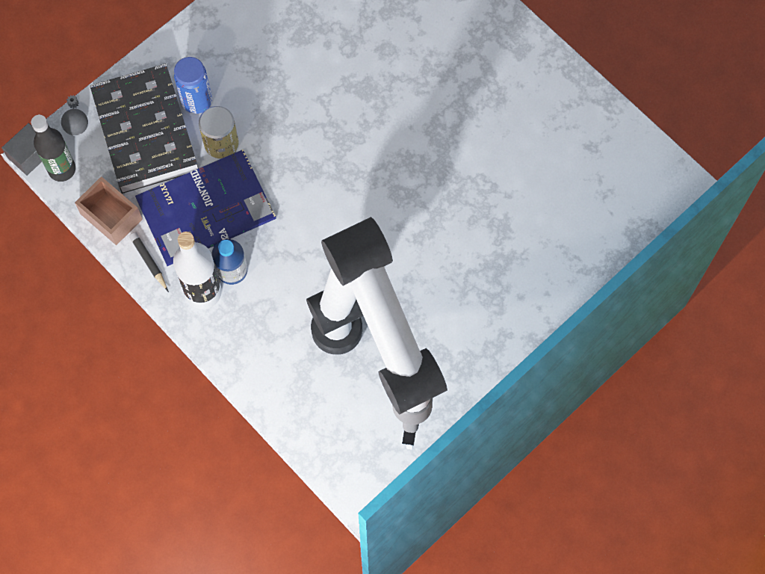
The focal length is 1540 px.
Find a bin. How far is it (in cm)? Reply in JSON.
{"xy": [108, 211], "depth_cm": 323.1}
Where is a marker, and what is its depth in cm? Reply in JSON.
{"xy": [147, 258], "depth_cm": 318.0}
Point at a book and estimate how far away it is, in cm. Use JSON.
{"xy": [206, 205], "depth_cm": 322.4}
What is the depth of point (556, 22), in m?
4.17
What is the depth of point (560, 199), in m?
3.24
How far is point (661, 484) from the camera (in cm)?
374.9
